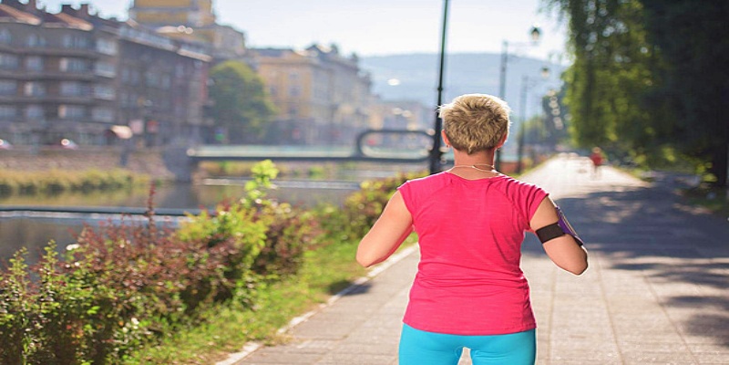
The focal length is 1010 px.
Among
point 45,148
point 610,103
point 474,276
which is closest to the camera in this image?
point 474,276

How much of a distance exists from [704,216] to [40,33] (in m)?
35.8

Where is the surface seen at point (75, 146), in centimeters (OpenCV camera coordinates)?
(-1796, -223, 6259)

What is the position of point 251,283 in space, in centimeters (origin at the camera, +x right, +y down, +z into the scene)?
(-120, 107, 1072)

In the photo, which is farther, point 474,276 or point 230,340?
point 230,340

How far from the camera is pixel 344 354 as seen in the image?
7320 millimetres

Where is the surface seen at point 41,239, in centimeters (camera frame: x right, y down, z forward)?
(-491, 87, 1532)

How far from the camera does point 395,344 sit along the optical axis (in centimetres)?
771

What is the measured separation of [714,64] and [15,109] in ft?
152

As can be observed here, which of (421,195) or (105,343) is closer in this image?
(421,195)

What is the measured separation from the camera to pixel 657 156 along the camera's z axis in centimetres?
3572

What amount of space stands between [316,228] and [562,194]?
22405 mm

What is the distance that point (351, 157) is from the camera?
71.1m

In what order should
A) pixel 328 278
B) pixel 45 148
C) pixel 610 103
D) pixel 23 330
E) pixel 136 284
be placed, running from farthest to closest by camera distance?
pixel 45 148 → pixel 610 103 → pixel 328 278 → pixel 136 284 → pixel 23 330

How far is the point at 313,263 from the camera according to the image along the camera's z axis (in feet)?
47.0

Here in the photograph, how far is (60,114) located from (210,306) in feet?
213

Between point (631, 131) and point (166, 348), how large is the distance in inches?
1107

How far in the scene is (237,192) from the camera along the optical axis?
5656cm

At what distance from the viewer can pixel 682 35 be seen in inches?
1037

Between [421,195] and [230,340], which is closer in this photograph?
[421,195]

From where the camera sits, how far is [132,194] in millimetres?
52594

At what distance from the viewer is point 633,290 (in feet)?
34.6

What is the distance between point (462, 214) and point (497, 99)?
0.40 metres
